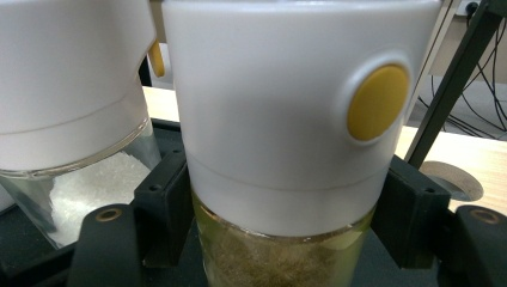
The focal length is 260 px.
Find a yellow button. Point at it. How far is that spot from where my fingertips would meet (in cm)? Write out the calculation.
Where the fingertips would meet: pixel (273, 158), depth ≈ 11.2 cm
Yellow button: pixel (377, 103), depth ≈ 3.9 cm
Ahead = object depth - fingertip depth = 3.9 - 11.2 = -7.3 cm
Right of the fingertips ≈ 1.0 cm
Down from the fingertips ≈ -1.3 cm
Straight-line distance = sqrt(ahead^2 + right^2 + down^2) = sqrt((-7.3)^2 + 1.0^2 + (-1.3)^2) = 7.5 cm
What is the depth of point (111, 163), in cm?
8.4
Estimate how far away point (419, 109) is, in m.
1.633
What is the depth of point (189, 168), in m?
0.062
